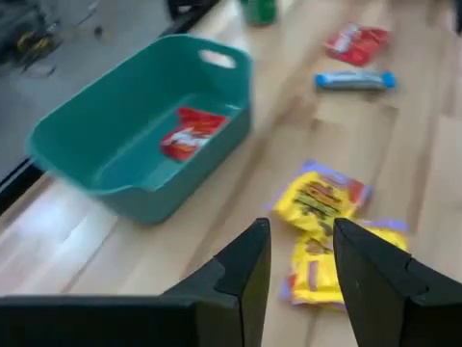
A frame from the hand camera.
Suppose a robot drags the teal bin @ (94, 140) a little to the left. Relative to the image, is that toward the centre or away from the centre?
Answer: away from the centre
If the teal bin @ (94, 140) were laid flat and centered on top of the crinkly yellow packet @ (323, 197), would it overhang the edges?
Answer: yes
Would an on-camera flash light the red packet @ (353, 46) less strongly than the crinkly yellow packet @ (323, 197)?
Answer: yes
